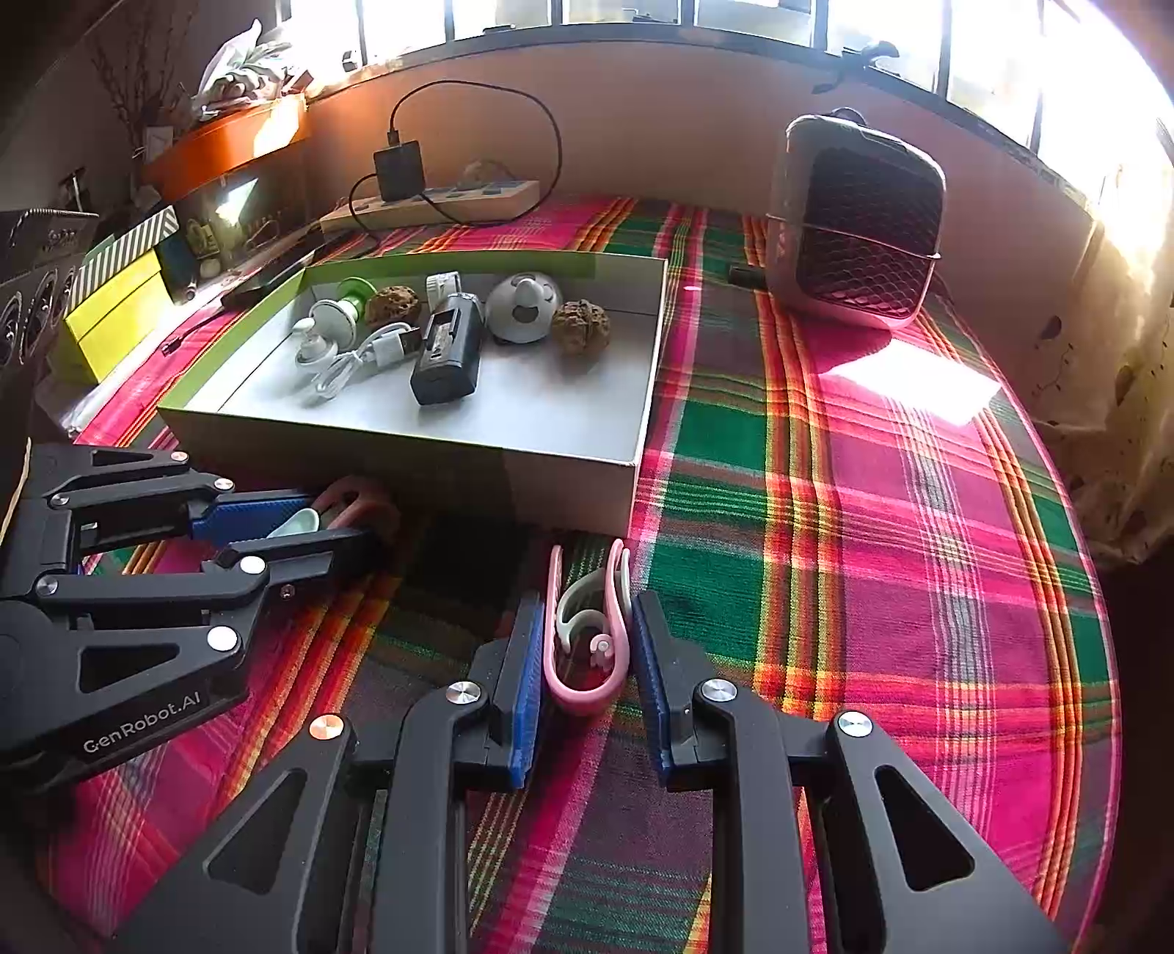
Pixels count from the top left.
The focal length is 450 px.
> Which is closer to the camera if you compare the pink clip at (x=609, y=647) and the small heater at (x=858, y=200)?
The pink clip is closer.
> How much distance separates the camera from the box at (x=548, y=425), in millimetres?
Depth: 180 mm.
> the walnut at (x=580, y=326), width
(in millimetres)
Around 26 mm across.
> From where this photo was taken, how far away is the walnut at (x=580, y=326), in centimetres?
The depth is 19.0 cm.
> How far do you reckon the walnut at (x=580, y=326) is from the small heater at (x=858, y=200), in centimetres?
Straight line: 18.0 cm.
